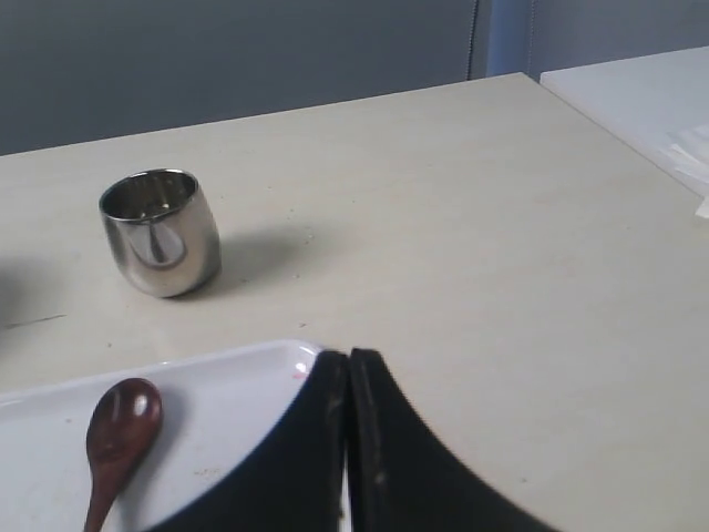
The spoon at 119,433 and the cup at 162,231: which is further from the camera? cup
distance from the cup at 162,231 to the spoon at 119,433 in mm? 127
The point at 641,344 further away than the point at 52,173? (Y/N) N
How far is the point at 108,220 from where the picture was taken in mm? 360
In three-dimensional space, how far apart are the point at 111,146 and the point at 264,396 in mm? 413
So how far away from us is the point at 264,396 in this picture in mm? 319
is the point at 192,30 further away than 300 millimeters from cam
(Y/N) Y
